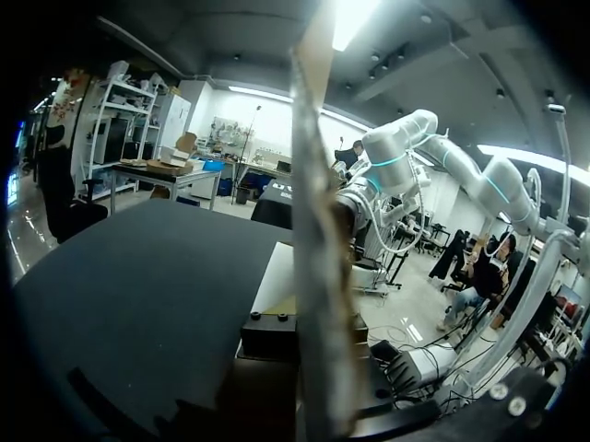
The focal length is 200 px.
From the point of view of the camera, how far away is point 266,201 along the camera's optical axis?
110.3cm

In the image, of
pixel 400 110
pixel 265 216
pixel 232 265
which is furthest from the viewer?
pixel 400 110

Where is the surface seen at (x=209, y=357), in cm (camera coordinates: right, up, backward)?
(-12.0, -16.6, -18.5)

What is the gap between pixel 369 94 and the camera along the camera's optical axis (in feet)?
10.20

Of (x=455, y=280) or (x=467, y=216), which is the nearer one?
(x=455, y=280)

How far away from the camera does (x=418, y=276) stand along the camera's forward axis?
8.808 feet

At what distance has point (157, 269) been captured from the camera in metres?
0.29

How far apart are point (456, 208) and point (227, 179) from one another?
20.635 feet

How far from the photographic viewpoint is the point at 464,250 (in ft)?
7.58

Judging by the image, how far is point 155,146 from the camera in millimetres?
2479

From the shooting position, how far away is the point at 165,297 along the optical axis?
0.24m

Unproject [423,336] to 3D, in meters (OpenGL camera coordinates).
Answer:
(1.114, -1.013, -1.340)

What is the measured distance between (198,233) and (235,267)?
17.9 cm

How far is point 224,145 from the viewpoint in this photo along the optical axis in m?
4.09

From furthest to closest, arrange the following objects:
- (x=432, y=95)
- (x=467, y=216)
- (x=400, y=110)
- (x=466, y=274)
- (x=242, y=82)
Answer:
(x=467, y=216)
(x=400, y=110)
(x=242, y=82)
(x=432, y=95)
(x=466, y=274)

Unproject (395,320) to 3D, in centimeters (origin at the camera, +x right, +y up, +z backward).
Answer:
(84.7, -86.6, -151.1)

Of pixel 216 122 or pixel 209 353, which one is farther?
pixel 216 122

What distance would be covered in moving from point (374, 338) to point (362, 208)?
128.4 cm

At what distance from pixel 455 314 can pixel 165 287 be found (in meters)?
2.24

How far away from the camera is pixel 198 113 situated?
339.7 centimetres

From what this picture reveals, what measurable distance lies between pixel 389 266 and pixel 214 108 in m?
4.97

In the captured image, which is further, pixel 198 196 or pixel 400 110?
pixel 400 110

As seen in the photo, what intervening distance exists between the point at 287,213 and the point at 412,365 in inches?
44.00
